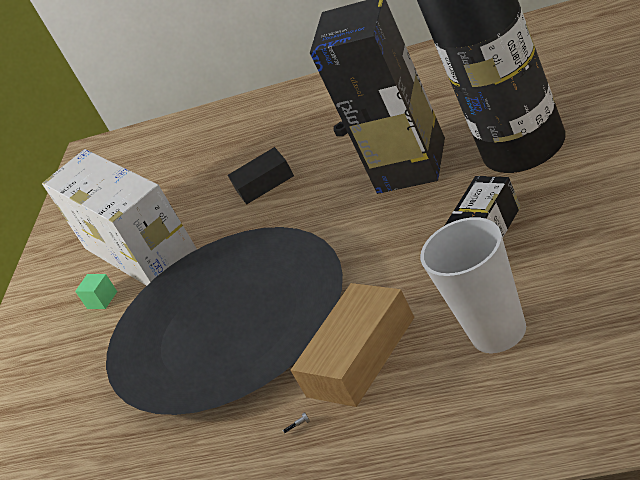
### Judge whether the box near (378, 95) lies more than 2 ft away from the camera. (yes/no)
yes

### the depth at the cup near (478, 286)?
3.7 ft

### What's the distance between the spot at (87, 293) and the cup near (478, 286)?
1.7 ft

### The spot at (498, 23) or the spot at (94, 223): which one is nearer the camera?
the spot at (498, 23)

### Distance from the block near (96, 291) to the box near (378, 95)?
1.2 ft

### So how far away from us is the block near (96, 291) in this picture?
4.8 ft

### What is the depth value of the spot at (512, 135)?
4.4 ft

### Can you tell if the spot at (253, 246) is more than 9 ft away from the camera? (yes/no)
no

